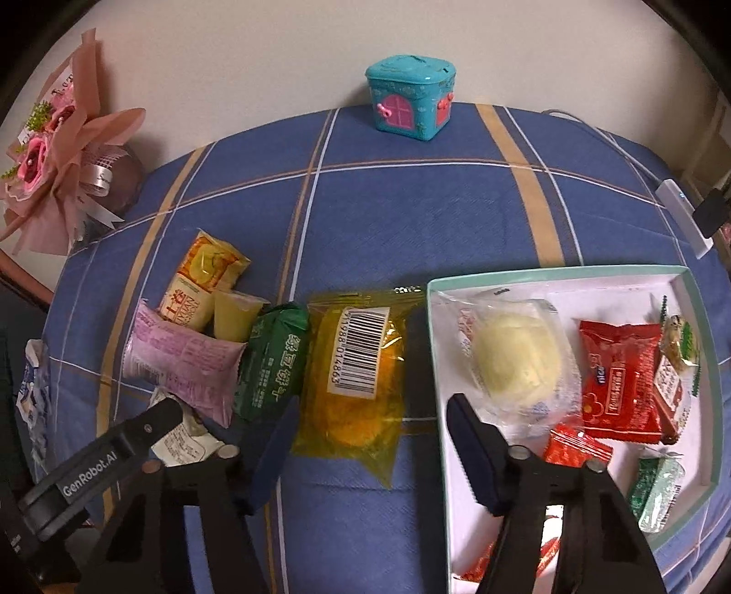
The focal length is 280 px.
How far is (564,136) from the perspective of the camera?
0.246 meters

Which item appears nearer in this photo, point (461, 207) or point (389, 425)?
point (389, 425)

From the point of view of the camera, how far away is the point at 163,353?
147 mm

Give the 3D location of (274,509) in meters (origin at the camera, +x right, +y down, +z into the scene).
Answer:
(-0.064, 0.126, 0.149)

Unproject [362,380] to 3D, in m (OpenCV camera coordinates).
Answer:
(-0.004, 0.029, 0.136)

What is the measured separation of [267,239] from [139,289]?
17.7 centimetres

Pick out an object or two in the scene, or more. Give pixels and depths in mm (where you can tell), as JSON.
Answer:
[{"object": "yellow wrapper", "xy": [357, 375], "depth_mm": 137}, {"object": "box", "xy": [704, 366]}, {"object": "teal house-shaped tin", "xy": [411, 103], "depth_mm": 214}]

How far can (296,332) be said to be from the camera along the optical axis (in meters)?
0.157

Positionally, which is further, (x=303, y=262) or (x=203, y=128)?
(x=203, y=128)

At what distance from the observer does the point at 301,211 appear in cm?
23.3

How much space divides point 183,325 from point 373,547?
0.205m

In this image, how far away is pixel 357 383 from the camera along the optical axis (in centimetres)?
13.5

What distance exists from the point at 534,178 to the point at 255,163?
31.2 centimetres

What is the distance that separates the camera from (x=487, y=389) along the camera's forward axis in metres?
0.130

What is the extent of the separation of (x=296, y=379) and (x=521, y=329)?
0.412 ft

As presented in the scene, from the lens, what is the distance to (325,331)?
14.4 cm

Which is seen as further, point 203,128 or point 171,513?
point 203,128

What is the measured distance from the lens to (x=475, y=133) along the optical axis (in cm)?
25.4
